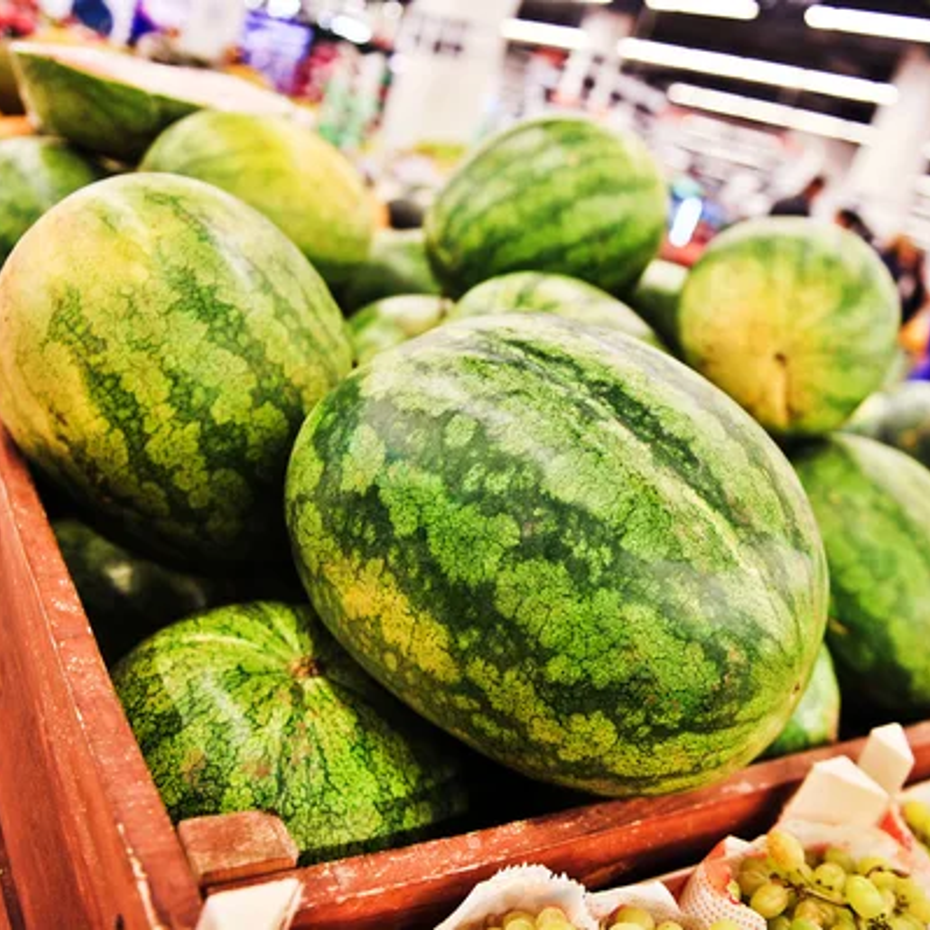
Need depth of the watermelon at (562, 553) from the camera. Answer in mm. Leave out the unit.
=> 586
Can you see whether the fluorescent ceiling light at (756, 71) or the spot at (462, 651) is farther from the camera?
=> fluorescent ceiling light at (756, 71)
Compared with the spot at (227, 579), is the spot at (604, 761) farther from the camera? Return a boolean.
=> False
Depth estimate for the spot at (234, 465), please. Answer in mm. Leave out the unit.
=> 657
